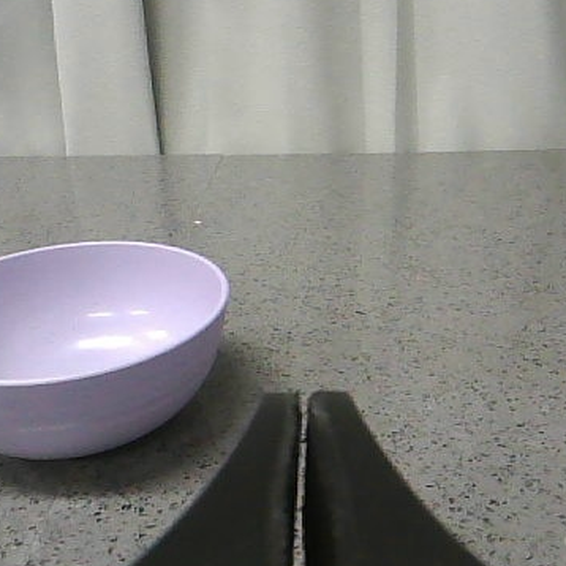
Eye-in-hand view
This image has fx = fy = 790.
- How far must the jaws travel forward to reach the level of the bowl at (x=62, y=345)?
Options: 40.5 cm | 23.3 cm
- 23.3 cm
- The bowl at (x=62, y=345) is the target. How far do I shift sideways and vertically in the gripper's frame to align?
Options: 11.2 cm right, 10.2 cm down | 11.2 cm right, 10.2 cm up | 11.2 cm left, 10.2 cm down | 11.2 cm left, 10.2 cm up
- 11.2 cm left, 10.2 cm down
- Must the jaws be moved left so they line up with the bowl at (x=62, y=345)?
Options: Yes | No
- Yes
